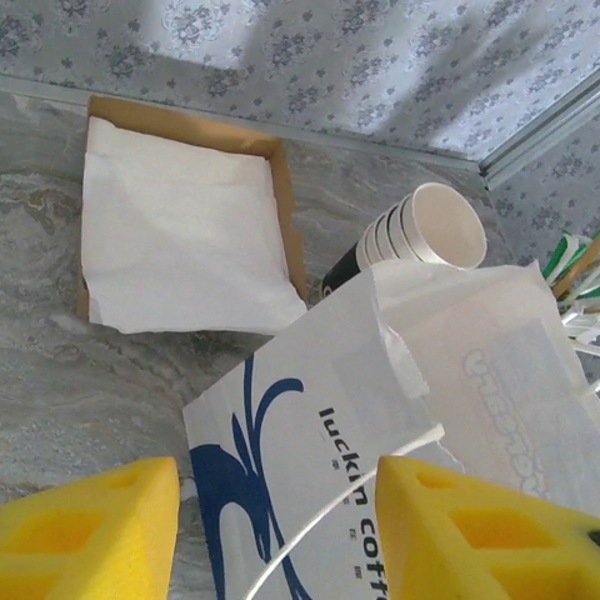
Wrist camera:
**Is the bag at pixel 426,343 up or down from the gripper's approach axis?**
Down.

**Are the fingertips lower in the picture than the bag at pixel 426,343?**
Yes.

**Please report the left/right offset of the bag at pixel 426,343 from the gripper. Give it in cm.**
10.1 cm right.

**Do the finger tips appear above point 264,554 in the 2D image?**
Yes.

